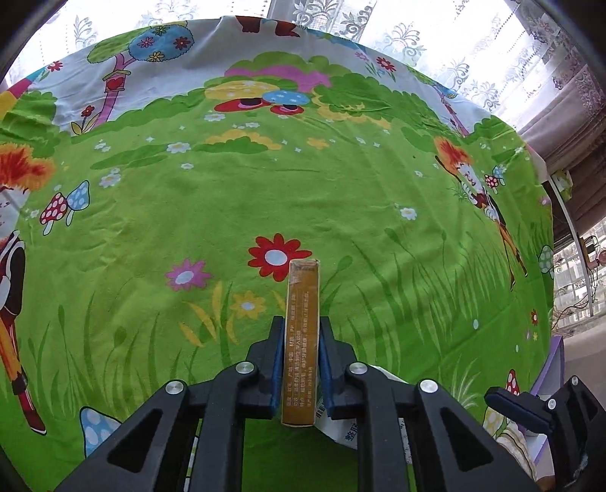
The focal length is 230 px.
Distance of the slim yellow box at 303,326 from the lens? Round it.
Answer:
approximately 10 centimetres
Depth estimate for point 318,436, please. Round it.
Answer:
approximately 11 centimetres
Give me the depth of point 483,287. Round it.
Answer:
approximately 19 centimetres
